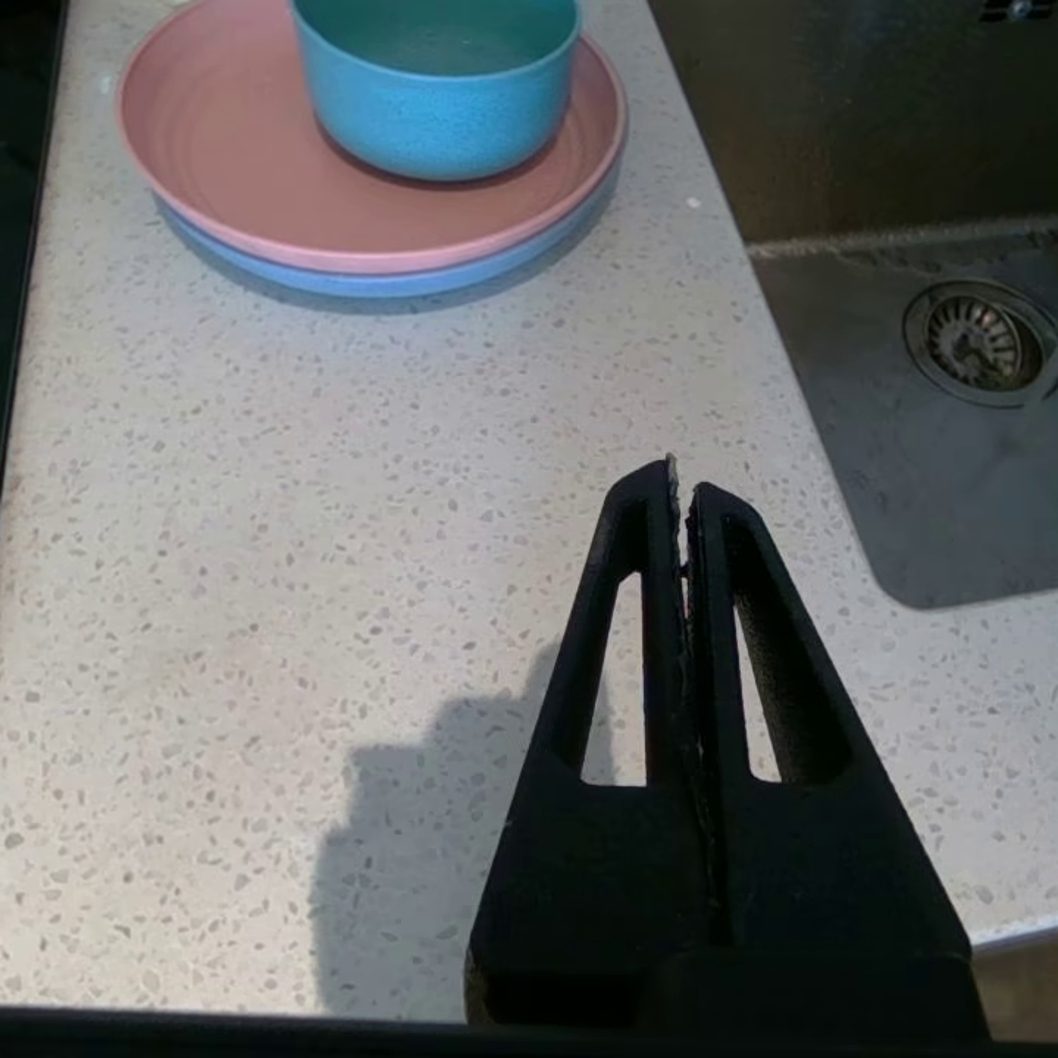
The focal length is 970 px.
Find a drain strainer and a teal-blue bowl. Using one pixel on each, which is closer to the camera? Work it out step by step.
Drain strainer: pixel (979, 332), depth: about 65.8 cm
Teal-blue bowl: pixel (404, 97), depth: about 33.0 cm
Compare the depths: 33.0 < 65.8
Closer to the camera: teal-blue bowl
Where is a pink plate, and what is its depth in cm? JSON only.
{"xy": [241, 163], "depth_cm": 35.9}
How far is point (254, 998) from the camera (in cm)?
22.0
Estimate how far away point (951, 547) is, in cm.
56.5
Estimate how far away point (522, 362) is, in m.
0.327
